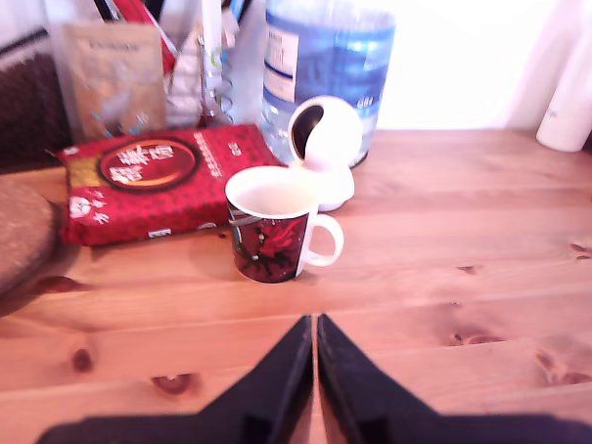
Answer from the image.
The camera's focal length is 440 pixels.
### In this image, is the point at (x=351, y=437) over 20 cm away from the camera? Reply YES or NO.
NO.

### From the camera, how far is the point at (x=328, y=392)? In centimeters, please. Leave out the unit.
9.9

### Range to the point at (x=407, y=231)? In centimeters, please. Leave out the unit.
48.0

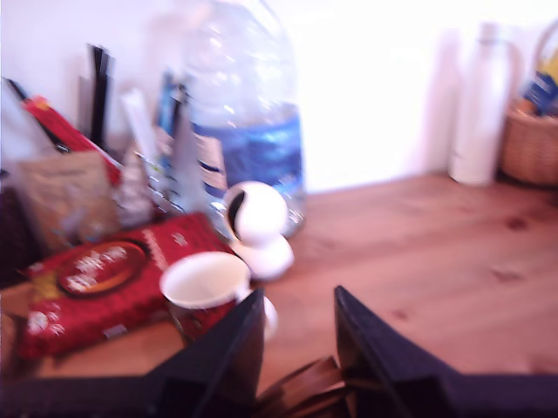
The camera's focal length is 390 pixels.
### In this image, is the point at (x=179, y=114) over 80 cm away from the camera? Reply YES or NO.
NO.

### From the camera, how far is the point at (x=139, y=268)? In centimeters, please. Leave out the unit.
44.7

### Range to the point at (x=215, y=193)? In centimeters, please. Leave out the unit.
52.9

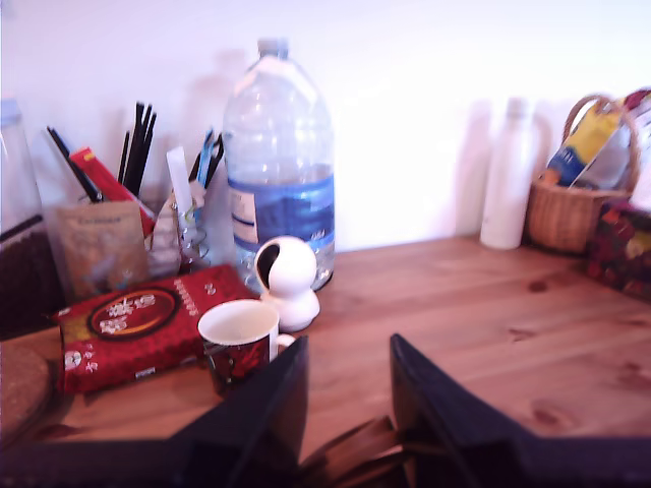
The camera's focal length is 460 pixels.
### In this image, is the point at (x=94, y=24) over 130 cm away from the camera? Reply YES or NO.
NO.

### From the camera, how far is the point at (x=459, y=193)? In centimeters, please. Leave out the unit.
83.1

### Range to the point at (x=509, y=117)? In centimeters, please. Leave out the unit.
72.4

